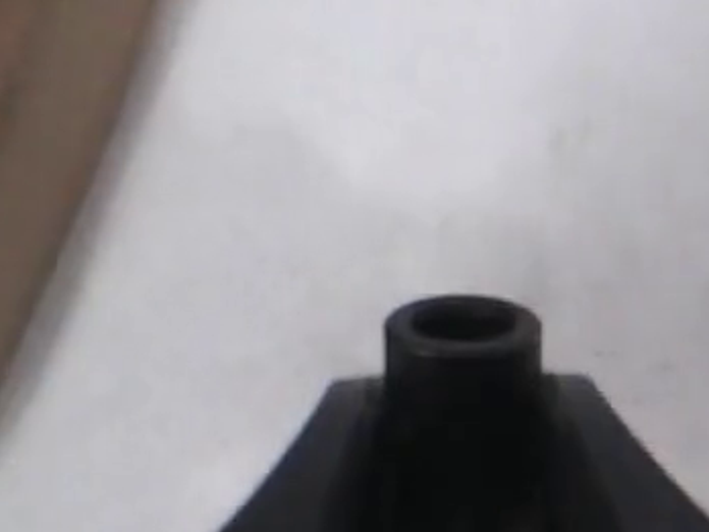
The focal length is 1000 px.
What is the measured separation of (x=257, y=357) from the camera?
27.3 centimetres

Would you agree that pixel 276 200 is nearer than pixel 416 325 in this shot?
No

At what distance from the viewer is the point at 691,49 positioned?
0.938ft

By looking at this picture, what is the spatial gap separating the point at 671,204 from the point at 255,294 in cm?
11.8

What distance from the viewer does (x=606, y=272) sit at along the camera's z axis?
0.901ft

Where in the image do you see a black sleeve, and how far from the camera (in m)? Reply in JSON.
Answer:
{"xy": [463, 357], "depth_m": 0.105}

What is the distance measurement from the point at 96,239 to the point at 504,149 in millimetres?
115

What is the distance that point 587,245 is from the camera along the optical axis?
276 mm

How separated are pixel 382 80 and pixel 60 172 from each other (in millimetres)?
90

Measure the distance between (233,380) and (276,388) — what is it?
0.45 inches

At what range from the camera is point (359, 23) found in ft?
0.956

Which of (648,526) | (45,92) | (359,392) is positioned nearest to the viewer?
(648,526)

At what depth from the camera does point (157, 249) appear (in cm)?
28.0

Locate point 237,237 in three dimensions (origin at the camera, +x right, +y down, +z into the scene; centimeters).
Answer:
(-3.2, -0.8, 28.0)

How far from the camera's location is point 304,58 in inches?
11.42

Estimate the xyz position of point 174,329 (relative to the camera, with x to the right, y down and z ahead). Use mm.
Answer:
(-47, 16, 275)

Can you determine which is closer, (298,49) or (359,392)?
(359,392)

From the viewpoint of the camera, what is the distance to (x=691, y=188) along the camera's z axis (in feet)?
0.915
